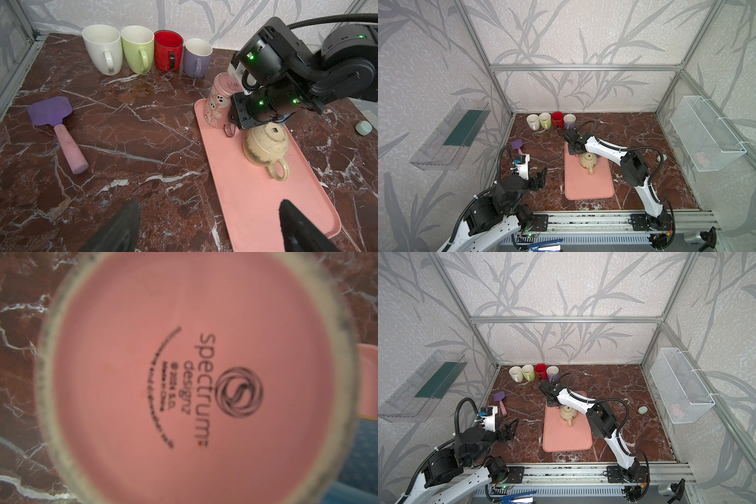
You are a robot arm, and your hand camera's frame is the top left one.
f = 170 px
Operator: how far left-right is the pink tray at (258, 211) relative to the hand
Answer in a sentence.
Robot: In the left-right direction, the pink tray at (258, 211) is displaced from the claw by 4 in to the right.
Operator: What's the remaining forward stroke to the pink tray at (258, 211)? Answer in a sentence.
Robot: The forward offset of the pink tray at (258, 211) from the gripper's fingertips along the approach axis is 7 in.
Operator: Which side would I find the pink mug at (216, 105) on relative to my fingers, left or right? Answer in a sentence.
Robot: To reach the pink mug at (216, 105), the hand has to go right.
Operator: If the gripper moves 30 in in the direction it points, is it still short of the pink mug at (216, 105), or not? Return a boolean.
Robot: false
